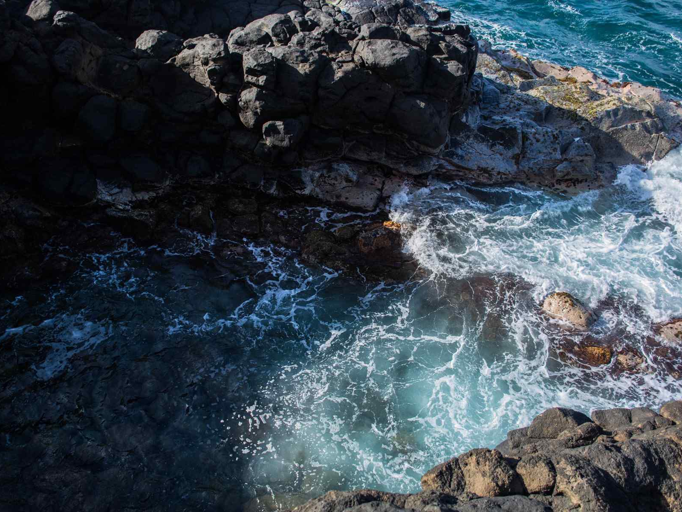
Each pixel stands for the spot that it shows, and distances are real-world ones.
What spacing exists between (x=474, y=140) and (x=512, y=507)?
1592 cm

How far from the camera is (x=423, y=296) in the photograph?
675 inches

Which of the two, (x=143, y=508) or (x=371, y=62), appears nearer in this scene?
(x=143, y=508)

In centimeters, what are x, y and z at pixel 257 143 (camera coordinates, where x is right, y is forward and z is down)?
(-308, 1861, -415)

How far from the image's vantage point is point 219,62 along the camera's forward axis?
17.9 metres

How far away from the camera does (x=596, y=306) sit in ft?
55.5

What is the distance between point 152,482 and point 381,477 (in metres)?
5.46

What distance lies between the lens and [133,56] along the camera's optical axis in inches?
716

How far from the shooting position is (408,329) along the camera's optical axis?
1618 cm

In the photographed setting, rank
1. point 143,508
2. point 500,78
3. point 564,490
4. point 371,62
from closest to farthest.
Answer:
1. point 564,490
2. point 143,508
3. point 371,62
4. point 500,78

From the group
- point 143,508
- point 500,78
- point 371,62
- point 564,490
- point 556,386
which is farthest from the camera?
point 500,78

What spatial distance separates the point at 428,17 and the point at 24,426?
21377 millimetres

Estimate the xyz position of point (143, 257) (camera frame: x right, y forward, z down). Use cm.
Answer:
(-680, 1744, 7)

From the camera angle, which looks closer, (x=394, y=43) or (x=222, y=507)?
(x=222, y=507)

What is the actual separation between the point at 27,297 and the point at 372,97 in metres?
13.1

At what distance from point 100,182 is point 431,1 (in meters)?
28.4

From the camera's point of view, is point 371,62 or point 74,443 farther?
point 371,62

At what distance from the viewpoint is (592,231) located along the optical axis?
65.1 ft

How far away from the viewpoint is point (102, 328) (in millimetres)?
15273

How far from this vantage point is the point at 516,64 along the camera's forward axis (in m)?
26.4

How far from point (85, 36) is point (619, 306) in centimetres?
2054

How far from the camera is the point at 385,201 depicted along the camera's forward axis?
20062 millimetres

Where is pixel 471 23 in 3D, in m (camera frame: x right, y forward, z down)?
(8.57, 32.98, -15.23)
